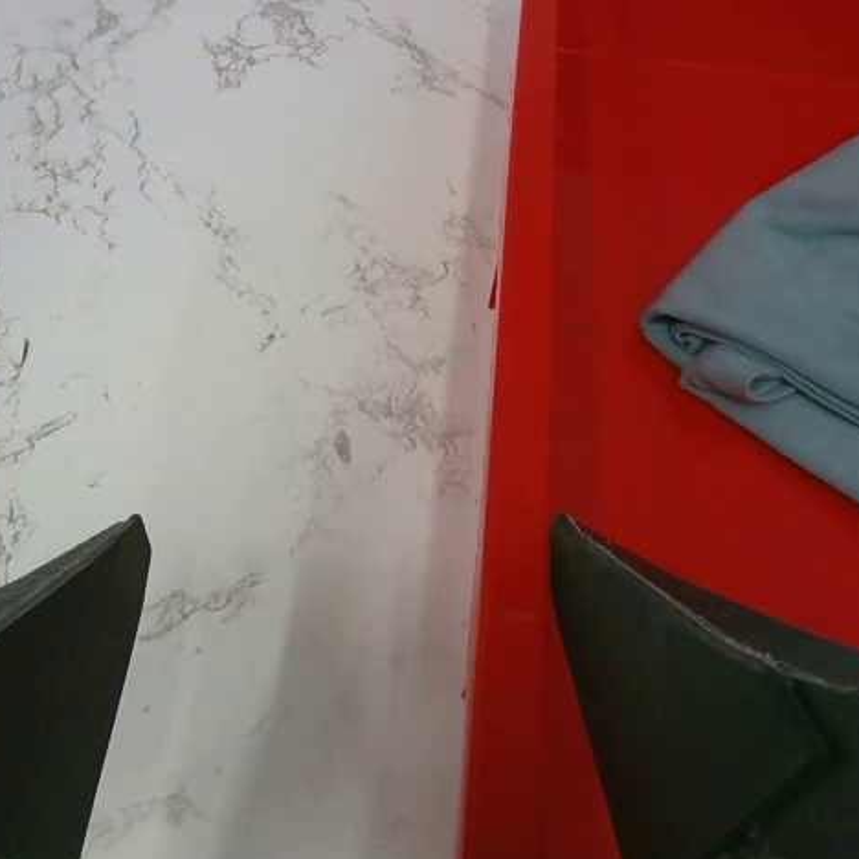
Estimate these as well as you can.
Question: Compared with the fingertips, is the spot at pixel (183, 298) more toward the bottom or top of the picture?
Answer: Top

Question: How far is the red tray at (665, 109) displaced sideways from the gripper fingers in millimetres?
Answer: Right by 159 millimeters

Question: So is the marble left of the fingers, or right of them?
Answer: Left

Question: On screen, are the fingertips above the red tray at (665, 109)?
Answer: No

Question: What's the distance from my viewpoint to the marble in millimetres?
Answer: Around 296 millimeters

